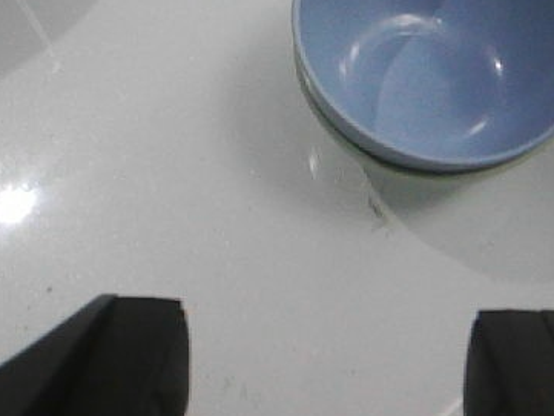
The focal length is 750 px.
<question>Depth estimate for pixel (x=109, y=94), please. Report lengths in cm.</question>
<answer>About 40.9 cm.</answer>
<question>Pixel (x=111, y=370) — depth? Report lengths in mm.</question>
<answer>About 99 mm.</answer>
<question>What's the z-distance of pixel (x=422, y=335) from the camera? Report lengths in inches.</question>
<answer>About 13.7 in.</answer>
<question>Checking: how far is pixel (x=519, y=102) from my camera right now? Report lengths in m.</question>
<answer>About 0.356 m.</answer>
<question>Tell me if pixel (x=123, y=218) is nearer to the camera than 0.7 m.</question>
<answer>Yes.</answer>
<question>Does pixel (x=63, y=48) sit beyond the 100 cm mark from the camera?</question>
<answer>No.</answer>
